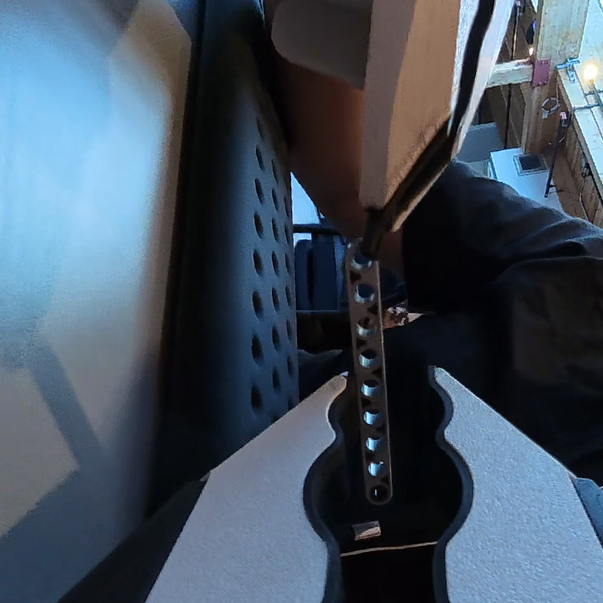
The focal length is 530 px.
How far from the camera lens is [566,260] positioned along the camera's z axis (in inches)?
15.60

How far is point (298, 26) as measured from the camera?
0.544 feet

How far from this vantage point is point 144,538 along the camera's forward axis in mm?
83

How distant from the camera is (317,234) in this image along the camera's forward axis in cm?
206.5

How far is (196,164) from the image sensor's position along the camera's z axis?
0.775ft

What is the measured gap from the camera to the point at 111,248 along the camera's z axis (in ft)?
0.561

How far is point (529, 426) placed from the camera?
33.1cm

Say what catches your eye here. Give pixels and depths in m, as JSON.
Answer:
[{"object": "pin", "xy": [371, 231], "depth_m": 0.122}, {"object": "grey perforated beam", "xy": [369, 373], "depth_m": 0.130}]
